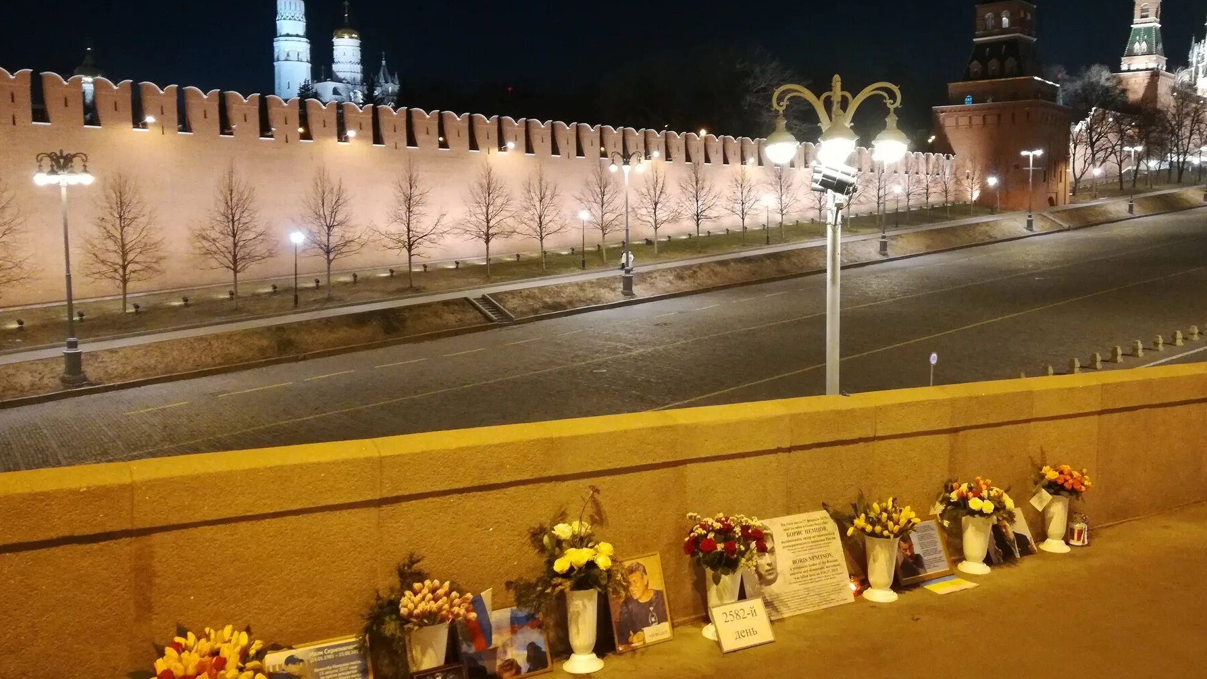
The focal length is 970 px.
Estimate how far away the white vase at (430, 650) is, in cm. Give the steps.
Edges: (427, 625), (427, 670)
True span ≈ 19.1 cm
Span in pixels = 670 - 625 = 45 px
Distance = focal length · true span / span in pixels = 970 · 19.1 / 45 = 411.7 cm
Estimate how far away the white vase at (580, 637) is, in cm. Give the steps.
Edges: (578, 590), (583, 674)
True span ≈ 39.0 cm
Span in pixels = √((583 - 578)² + (674 - 590)²) = 84 px
Distance = focal length · true span / span in pixels = 970 · 39.0 / 84 = 450.4 cm
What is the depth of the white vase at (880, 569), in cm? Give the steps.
Edges: (881, 537), (880, 602)
True span ≈ 35.4 cm
Span in pixels = √((881 - 880)² + (602 - 537)²) = 65 px
Distance = focal length · true span / span in pixels = 970 · 35.4 / 65 = 528.3 cm
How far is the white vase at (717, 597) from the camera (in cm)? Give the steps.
Edges: (719, 573), (716, 641)
True span ≈ 33.3 cm
Span in pixels = √((719 - 716)² + (641 - 573)²) = 68 px
Distance = focal length · true span / span in pixels = 970 · 33.3 / 68 = 475.0 cm
